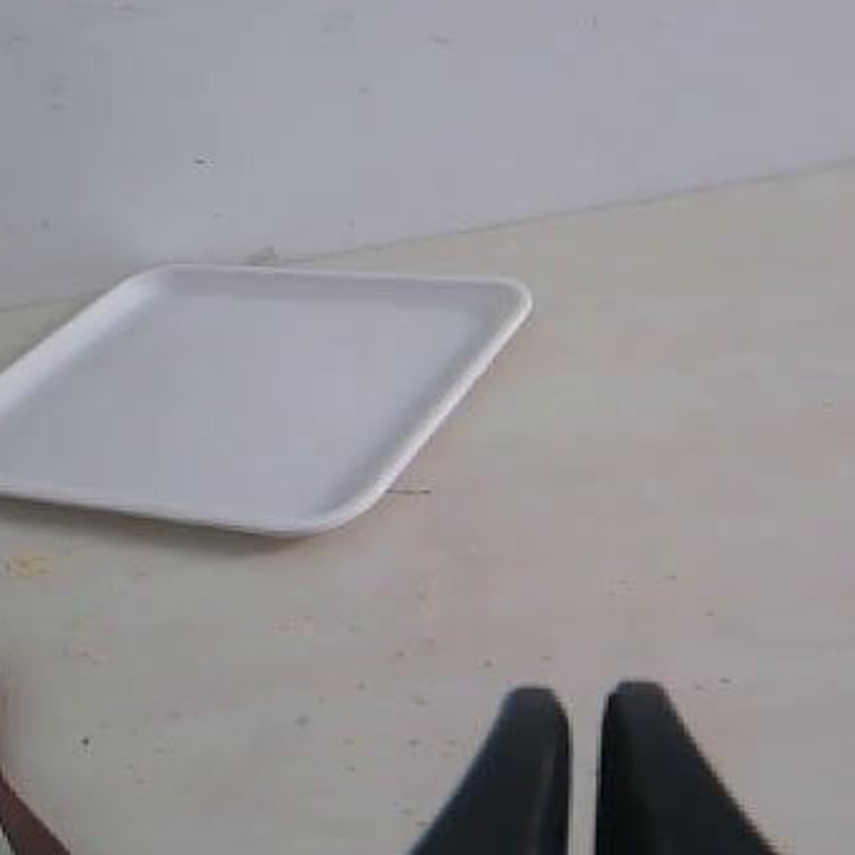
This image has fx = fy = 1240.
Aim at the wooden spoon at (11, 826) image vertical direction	down
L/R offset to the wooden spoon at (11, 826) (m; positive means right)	-0.174
